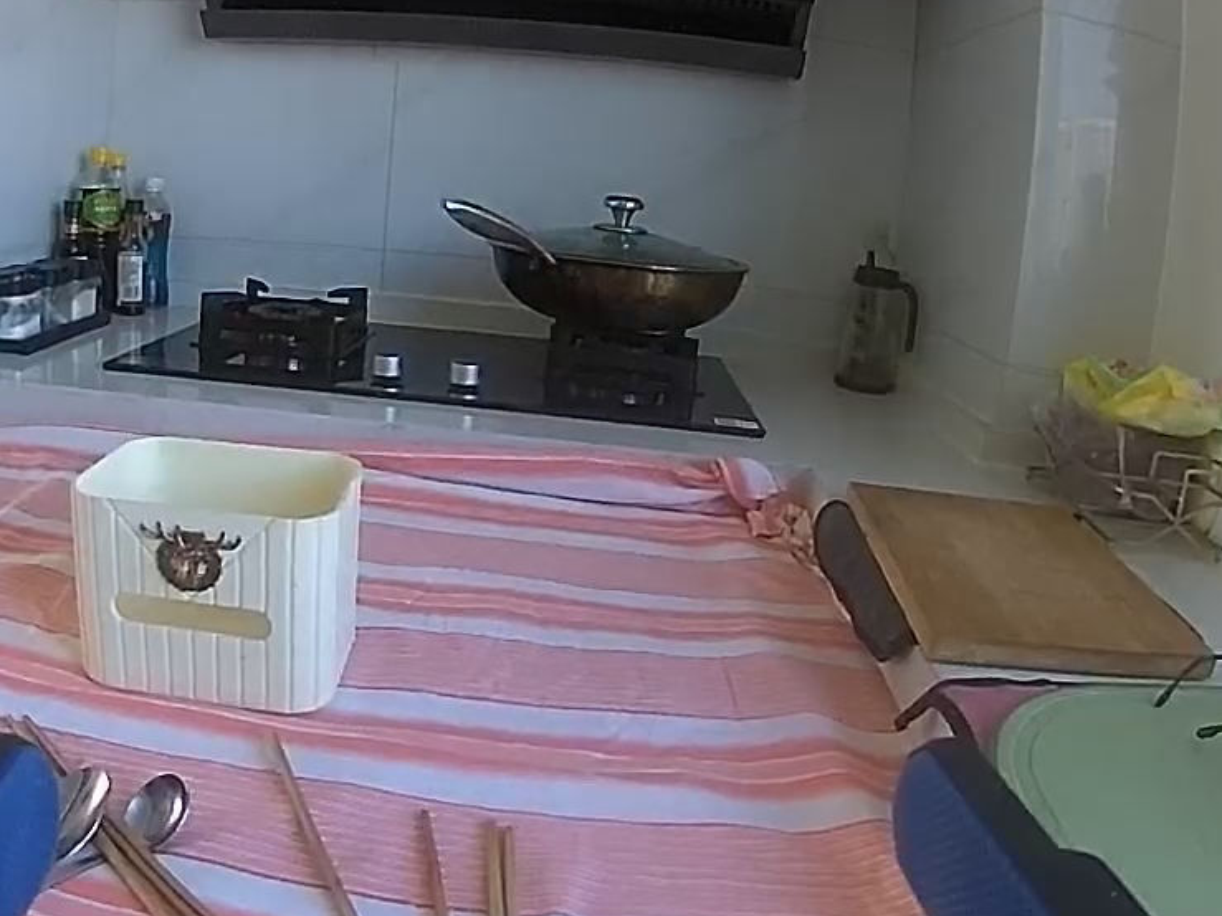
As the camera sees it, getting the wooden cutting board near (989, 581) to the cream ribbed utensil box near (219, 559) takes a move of 502 millimeters to the left, 33 millimeters up and 93 millimeters back.
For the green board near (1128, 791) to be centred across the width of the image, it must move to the left.
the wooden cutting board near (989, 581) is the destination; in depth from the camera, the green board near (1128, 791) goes farther
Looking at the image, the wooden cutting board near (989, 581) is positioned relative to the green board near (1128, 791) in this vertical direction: up.
